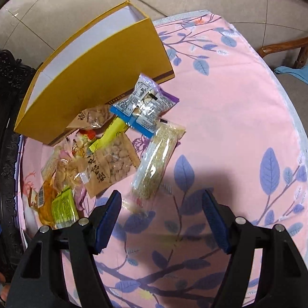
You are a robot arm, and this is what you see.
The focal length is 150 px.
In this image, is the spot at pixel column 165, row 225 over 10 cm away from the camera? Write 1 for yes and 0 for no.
1
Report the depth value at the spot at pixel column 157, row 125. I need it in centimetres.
19.7 cm
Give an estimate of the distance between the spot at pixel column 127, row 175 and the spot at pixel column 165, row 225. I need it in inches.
3.4 in
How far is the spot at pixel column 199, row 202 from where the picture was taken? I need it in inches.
6.4 in
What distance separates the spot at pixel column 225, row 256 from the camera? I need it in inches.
5.1 in
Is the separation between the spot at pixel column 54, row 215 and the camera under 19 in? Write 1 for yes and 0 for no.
1
